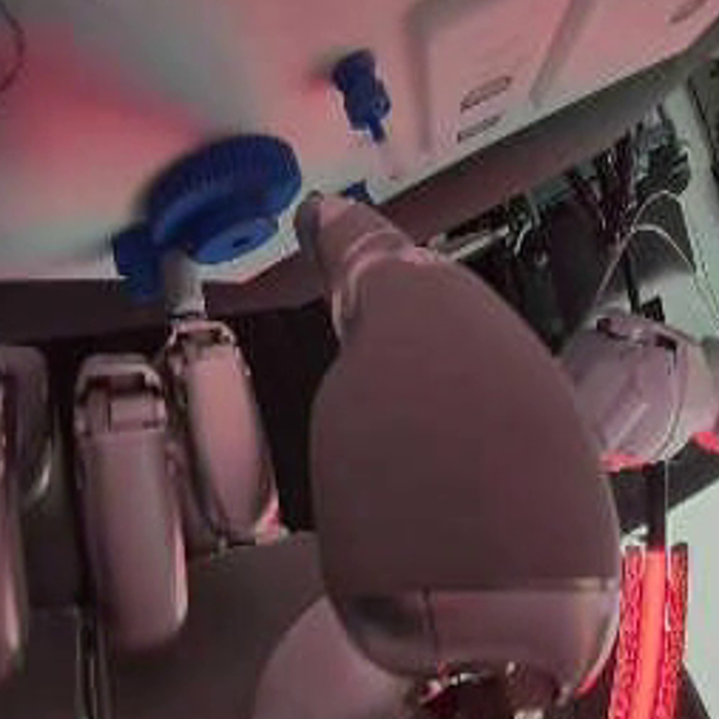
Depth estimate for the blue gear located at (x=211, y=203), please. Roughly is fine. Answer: 12 centimeters.
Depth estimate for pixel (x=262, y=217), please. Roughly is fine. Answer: 13 centimeters.
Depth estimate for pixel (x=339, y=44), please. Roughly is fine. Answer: 9 centimeters.
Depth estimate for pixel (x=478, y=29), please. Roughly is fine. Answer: 10 centimeters.
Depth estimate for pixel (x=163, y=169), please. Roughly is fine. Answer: 11 centimeters.
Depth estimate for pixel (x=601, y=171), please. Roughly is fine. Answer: 64 centimeters.
